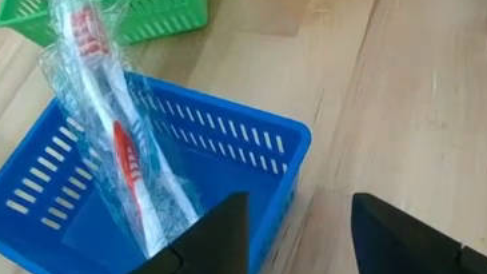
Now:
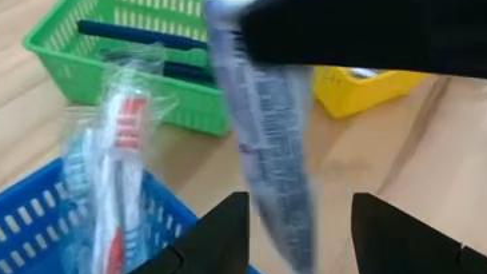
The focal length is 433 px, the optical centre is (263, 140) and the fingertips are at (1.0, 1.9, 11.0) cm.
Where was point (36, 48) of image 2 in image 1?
[8, 22]
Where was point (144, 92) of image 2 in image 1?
[85, 0]
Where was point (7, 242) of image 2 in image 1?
[53, 181]
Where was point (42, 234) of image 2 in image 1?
[80, 166]
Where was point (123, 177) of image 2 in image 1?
[107, 80]
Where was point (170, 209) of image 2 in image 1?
[173, 98]
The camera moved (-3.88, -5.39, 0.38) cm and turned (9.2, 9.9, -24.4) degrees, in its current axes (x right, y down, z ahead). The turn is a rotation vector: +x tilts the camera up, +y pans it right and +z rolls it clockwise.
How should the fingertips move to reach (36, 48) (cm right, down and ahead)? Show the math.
In image 1: (8, 22)
Lens distortion: small
Without the rotation = (8, 22) rotated by (-9.2, -9.9, 24.4) degrees = (-20, -32)
Parallax in y = -32 - 48 = -80 px
Pixels from centre = -32 - 140 = -172 px
Depth = (focal length * move down - pixels from centre * move ahead) / parallax = (433 * (-5.39) - (-172) * 0.38) / (-80) = (-2333.87 - (-65.36)) / (-80) = -2268.51 / (-80) = 28.4 cm
Right of the camera = (x - centre x) * depth / focal length = (36 - 263) * 28.4 / 433 = -14.9 cm
Down from the camera = (y - centre y) * depth / focal length = (48 - 140) * 28.4 / 433 = -6.0 cm
From the fingertips = (right, down, depth) - fingertips = (-14.9, -6.0, 28.4) - (1.0, 1.9, 11.0) = (-15.9, -7.9, 17.4) cm
Would closing now pinch that exact spot? no
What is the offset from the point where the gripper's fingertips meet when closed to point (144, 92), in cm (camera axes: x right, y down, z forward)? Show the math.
In image 1: (85, 0)
Lens distortion: small
Without the rotation = (85, 0) rotated by (-9.2, -9.9, 24.4) degrees = (68, -13)
Parallax in y = -13 - 92 = -105 px
Pixels from centre = -13 - 140 = -153 px
Depth = (focal length * move down - pixels from centre * move ahead) / parallax = (433 * (-5.39) - (-153) * 0.38) / (-105) = (-2333.87 - (-58.14)) / (-105) = -2275.73 / (-105) = 21.7 cm
Right of the camera = (x - centre x) * depth / focal length = (144 - 263) * 21.7 / 433 = -6.0 cm
Down from the camera = (y - centre y) * depth / focal length = (92 - 140) * 21.7 / 433 = -2.4 cm
From the fingertips = (right, down, depth) - fingertips = (-6.0, -2.4, 21.7) - (1.0, 1.9, 11.0) = (-7.0, -4.3, 10.7) cm
Would closing now pinch that exact spot? no
